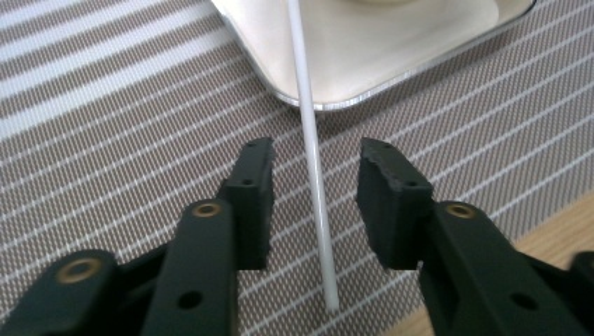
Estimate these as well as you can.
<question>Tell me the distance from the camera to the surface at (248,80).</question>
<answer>~5.9 inches.</answer>
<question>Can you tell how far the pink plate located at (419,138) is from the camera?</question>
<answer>I don't see any pink plate in this image.</answer>
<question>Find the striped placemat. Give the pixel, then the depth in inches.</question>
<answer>(105,119), 5.6 inches</answer>
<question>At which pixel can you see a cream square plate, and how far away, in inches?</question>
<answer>(364,69), 5.9 inches</answer>
